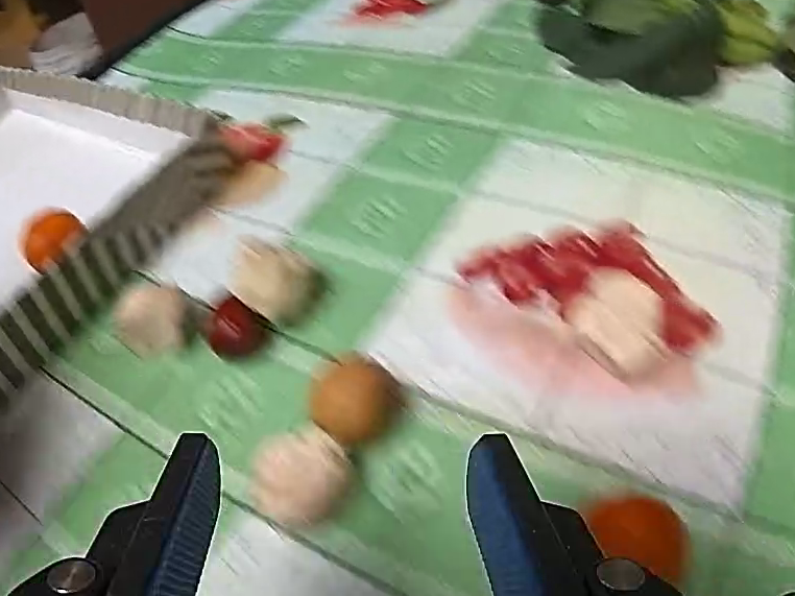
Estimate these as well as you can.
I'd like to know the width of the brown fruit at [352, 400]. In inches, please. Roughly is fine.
1

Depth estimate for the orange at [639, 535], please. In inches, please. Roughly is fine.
5

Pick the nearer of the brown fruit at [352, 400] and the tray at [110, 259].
brown fruit

